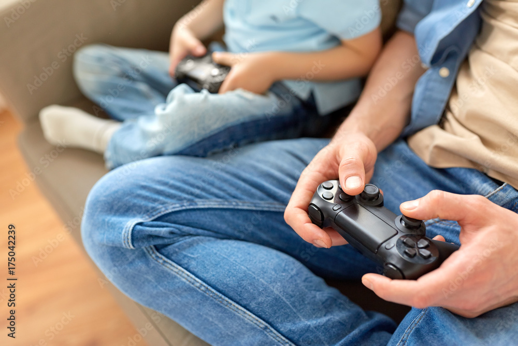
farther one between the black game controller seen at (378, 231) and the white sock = white sock
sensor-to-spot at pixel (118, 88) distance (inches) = 31.9
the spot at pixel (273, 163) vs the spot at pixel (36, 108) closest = spot at pixel (273, 163)
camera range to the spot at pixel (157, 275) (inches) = 21.7
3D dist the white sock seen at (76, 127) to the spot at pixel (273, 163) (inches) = 13.7
